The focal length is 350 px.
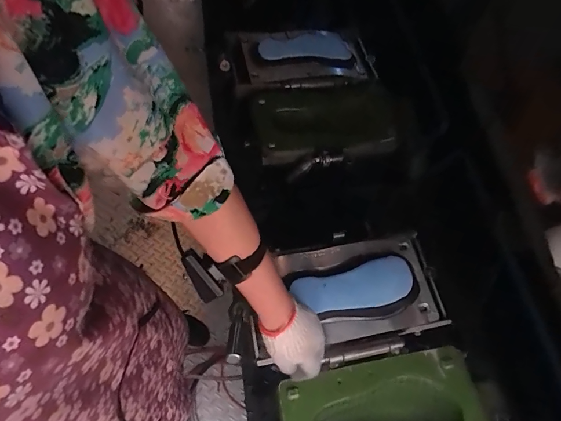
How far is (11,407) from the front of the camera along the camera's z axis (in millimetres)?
203

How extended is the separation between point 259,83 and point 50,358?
2.429 ft

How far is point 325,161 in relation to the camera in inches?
29.07

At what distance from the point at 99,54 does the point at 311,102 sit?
0.672m

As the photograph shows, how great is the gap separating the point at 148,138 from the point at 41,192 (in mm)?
96

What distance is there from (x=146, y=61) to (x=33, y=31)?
92 millimetres

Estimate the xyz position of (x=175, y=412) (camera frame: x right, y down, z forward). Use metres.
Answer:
(-0.198, 0.380, 0.651)

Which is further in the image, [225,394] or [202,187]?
[225,394]

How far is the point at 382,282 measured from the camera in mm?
634

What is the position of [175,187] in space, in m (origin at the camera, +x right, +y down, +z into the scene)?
(-0.102, -0.023, 0.335)

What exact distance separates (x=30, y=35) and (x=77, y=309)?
0.160 metres

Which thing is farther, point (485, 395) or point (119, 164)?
point (485, 395)

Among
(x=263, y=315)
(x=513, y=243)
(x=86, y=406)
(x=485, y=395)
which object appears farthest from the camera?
(x=513, y=243)

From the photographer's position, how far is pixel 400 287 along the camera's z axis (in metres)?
0.633

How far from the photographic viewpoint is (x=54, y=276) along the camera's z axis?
20.2 cm

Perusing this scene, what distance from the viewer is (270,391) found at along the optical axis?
2.196ft

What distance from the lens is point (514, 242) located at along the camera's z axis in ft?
2.354

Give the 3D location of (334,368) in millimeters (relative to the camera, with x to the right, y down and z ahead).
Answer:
(91, 267, 585)

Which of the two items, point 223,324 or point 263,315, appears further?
point 223,324

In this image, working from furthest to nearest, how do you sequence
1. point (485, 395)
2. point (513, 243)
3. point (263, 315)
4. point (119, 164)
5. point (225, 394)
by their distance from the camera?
1. point (225, 394)
2. point (513, 243)
3. point (485, 395)
4. point (263, 315)
5. point (119, 164)

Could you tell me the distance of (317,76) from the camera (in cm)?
84.0

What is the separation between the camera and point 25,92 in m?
0.175

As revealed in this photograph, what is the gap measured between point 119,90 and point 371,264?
0.536 m
